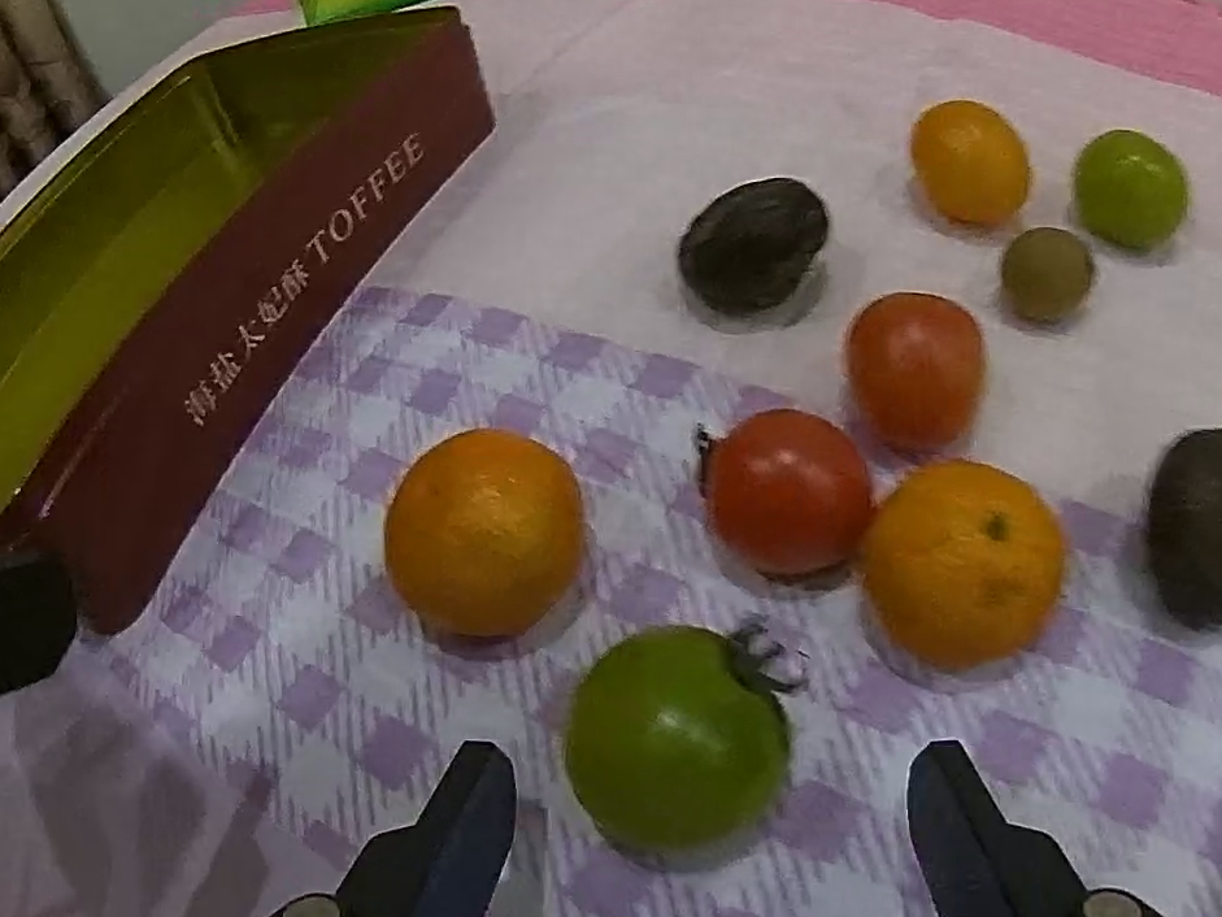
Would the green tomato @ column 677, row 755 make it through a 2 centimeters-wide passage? no
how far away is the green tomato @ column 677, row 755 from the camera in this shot Looks like 11.4 centimeters.
